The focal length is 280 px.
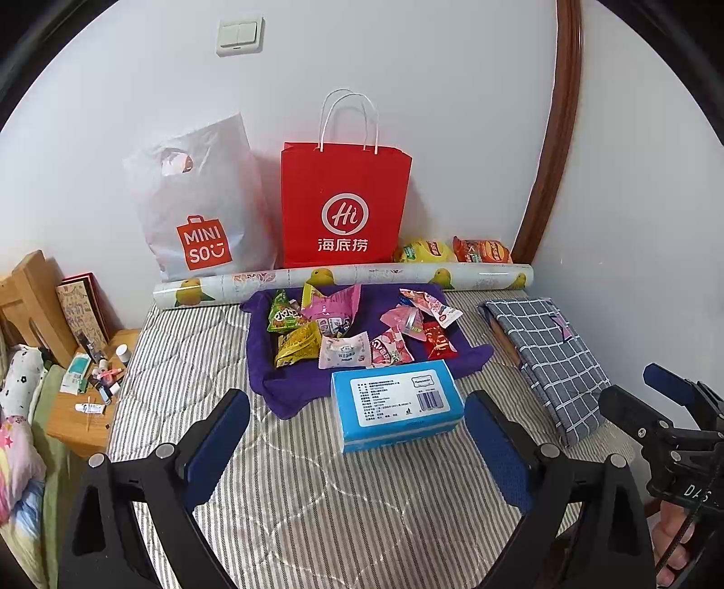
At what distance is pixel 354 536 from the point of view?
0.237 m

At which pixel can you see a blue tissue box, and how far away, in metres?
(396, 403), 0.314 metres

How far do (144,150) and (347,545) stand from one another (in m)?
0.620

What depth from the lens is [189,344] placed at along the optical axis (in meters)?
0.414

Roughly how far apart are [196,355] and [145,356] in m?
0.105

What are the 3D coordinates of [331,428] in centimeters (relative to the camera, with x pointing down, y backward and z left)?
(15.0, -34.3, 3.3)

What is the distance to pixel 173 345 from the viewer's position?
408 mm

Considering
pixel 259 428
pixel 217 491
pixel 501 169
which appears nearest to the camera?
pixel 217 491

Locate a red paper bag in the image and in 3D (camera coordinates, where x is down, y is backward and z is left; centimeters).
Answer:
(346, 204), at (-19.5, -46.8, 1.8)

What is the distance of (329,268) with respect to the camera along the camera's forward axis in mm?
504

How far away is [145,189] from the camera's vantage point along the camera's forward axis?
333 mm

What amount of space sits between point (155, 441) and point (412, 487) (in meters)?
0.347

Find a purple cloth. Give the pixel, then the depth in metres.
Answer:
[289,389], 0.341 metres

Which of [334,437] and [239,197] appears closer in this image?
[334,437]

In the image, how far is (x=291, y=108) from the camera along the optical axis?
16.64 inches

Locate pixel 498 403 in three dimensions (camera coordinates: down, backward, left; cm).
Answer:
(14.3, -39.0, -22.9)

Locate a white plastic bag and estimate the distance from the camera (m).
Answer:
(199, 213), 0.384 m

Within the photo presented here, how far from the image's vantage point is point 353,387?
1.069 ft

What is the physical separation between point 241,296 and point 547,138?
88.1 cm

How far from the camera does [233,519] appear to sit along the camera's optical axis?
0.230m

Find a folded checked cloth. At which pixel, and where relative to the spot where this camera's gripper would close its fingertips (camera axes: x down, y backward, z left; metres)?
[547, 358], offset (0.048, -0.303, -0.362)

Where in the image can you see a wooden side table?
[77, 422]

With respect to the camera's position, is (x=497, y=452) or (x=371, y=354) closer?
(x=497, y=452)
